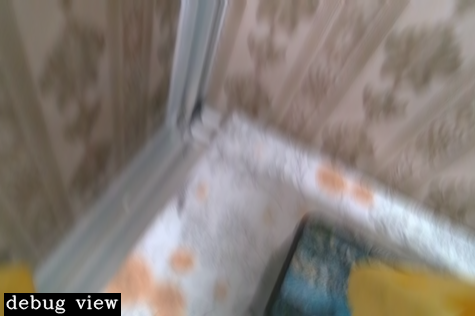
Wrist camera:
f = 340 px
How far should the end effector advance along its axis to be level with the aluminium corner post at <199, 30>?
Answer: 33.3 centimetres.
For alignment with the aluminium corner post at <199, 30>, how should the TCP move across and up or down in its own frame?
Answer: Left by 0.1 centimetres, up by 2.9 centimetres.
